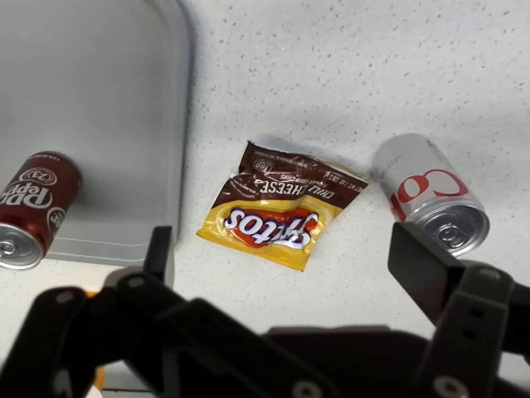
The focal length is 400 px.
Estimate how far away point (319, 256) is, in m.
0.456
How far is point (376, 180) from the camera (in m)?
0.391
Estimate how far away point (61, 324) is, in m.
0.095
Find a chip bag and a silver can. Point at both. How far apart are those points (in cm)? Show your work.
Chip bag: at (285, 204), depth: about 37.5 cm
Silver can: at (426, 190), depth: about 29.3 cm
Difference across the image: about 8.7 cm
Depth difference = 37.5 - 29.3 = 8.2 cm
Distance = sqrt(difference across the image^2 + depth difference^2) = sqrt(8.7^2 + 8.2^2) = 12.0 cm
